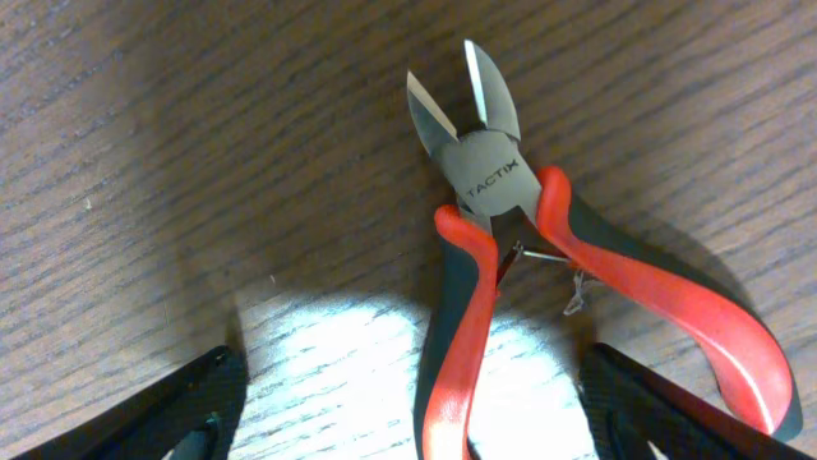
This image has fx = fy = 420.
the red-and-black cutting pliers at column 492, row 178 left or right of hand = right
